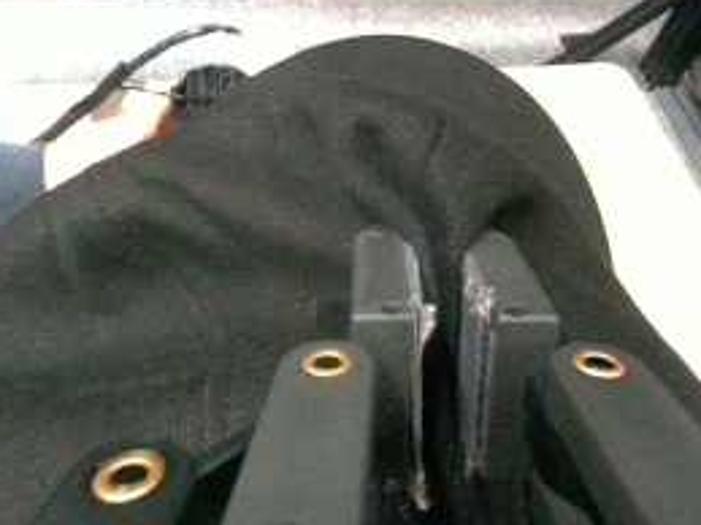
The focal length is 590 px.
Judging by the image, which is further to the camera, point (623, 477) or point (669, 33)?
point (669, 33)

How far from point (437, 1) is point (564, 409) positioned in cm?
156.3

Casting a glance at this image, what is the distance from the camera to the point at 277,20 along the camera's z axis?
54.50 inches

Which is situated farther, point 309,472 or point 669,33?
point 669,33

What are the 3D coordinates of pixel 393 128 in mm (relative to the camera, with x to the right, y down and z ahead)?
(9, -28, 121)

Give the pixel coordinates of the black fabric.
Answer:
[204, 274]

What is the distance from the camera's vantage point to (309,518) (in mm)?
52

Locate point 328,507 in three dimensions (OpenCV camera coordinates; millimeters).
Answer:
(-2, 22, 53)

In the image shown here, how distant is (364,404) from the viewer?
66mm

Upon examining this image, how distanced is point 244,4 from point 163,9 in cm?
18.8

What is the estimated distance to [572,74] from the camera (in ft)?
1.95

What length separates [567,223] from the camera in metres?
0.11

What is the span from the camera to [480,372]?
8.2 cm

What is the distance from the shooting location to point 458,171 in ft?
0.37

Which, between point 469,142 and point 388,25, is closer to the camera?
point 469,142

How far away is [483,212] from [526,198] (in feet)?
0.04

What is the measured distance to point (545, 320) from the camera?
3.00 inches

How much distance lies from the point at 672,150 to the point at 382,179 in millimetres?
526
